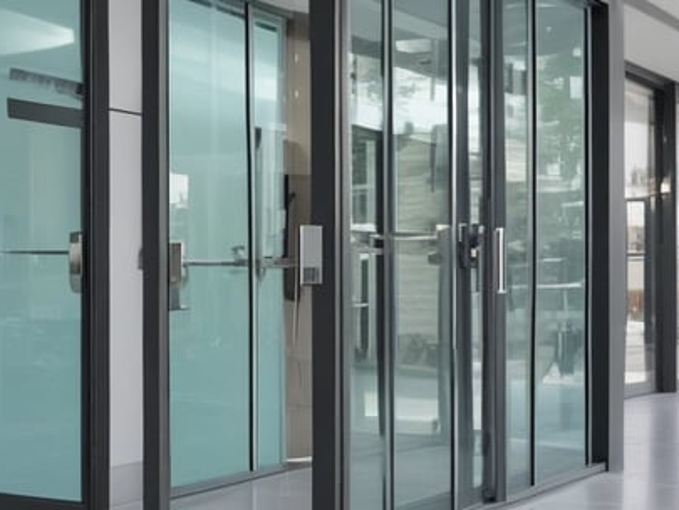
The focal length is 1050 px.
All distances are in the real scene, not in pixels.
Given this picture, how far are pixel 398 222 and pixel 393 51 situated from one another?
28.5 inches

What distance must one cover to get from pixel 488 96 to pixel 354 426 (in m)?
1.97

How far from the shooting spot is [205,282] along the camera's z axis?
18.2 ft

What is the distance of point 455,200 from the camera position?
16.1 feet

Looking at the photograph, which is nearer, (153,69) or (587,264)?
(153,69)

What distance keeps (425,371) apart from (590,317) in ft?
5.88

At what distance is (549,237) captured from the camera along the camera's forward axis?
5.73 metres

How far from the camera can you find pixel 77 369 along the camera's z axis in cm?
463

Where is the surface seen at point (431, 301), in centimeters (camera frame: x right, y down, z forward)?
(41, 21, 472)

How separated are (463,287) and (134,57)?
6.65 ft

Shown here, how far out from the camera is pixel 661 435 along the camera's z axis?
25.5 ft

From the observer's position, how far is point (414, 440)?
4558mm

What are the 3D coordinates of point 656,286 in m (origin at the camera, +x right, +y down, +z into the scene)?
(3.25, 0.32, 10.90)

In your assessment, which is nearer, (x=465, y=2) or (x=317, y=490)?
(x=317, y=490)

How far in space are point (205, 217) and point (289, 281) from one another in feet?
2.96

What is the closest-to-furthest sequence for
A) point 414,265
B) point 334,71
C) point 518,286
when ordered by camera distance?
point 334,71 → point 414,265 → point 518,286

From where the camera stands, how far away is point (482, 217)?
17.0 ft

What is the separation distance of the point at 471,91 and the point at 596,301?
1668 millimetres

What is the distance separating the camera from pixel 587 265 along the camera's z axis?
239 inches

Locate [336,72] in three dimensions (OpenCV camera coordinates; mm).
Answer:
(-12, -663, 3821)

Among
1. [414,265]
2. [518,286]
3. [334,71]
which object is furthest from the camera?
[518,286]

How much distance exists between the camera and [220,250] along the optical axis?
5.68 m

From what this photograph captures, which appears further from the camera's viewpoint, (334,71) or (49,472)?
(49,472)
